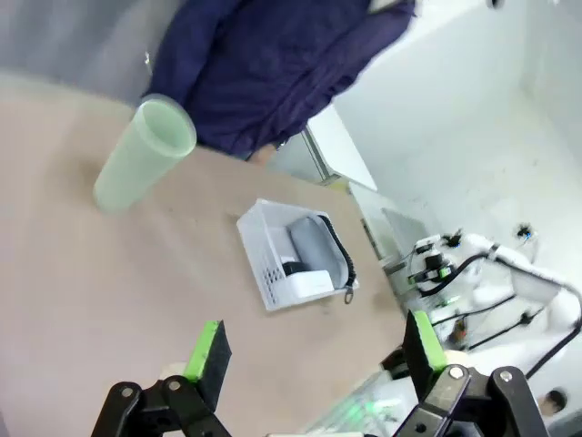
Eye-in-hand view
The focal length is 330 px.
[INFO] camera depth of the spot at pixel (376, 139): 324 cm.
[INFO] nearer to lens (the spot at pixel (356, 106) / the spot at pixel (111, 353)): The spot at pixel (111, 353).
[INFO] the spot at pixel (489, 33) compared to the spot at pixel (183, 136), nearer: The spot at pixel (183, 136).
[INFO] spatial distance the spot at pixel (183, 136) to the spot at pixel (414, 192): 343 cm.
